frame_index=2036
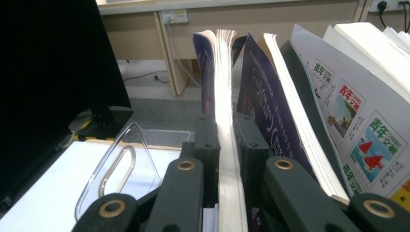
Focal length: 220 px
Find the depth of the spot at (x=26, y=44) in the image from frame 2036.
111 centimetres
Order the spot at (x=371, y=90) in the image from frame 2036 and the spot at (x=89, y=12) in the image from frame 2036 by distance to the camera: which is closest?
the spot at (x=371, y=90) in the image from frame 2036
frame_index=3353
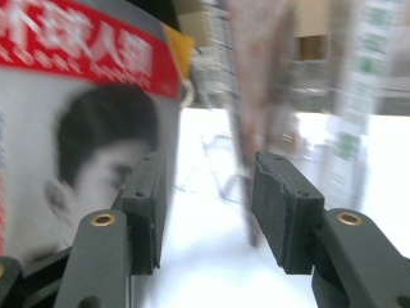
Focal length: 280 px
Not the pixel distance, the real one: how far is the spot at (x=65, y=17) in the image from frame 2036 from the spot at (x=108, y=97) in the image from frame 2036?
51 centimetres
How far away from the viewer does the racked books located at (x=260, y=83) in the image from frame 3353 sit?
22 centimetres
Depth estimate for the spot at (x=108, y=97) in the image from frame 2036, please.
143 centimetres
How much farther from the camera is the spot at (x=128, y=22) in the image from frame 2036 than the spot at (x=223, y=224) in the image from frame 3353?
116 centimetres
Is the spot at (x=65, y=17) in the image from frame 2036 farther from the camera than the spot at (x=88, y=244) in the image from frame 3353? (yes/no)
yes
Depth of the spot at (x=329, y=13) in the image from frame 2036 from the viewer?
121 centimetres
